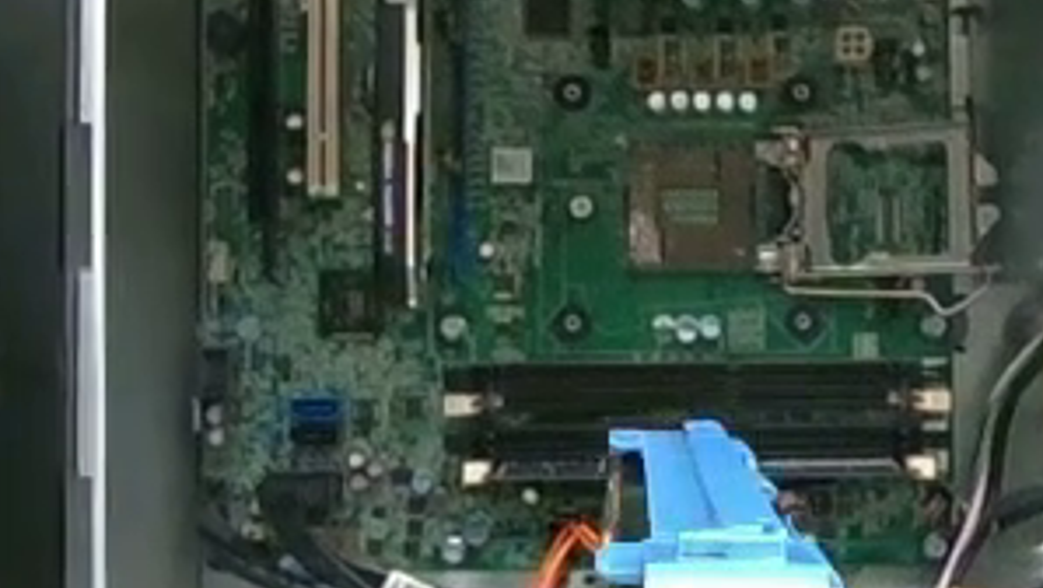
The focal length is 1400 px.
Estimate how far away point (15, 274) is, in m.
0.293
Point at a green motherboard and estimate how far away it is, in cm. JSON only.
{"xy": [579, 155], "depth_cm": 45.3}
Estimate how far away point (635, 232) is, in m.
0.451
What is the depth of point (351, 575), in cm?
38.4
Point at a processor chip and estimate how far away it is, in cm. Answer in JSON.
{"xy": [687, 190], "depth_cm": 45.2}
